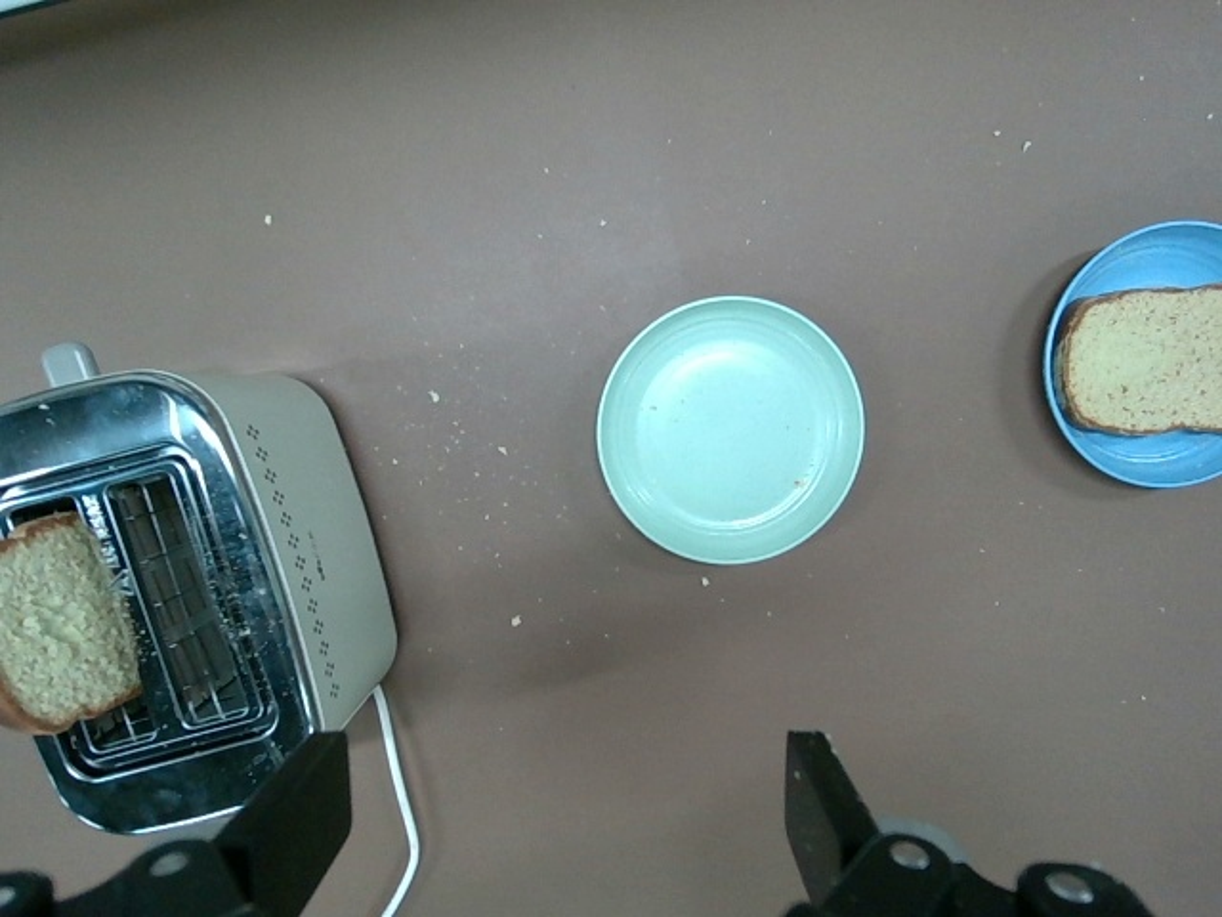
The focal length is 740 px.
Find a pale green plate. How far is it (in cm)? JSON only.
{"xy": [730, 430], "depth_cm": 56.3}
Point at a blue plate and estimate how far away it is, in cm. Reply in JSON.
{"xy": [1146, 465], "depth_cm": 56.1}
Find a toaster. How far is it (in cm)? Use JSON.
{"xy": [289, 554], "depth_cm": 41.4}
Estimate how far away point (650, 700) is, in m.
0.590
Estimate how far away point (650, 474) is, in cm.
56.5
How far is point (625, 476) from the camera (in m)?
0.557
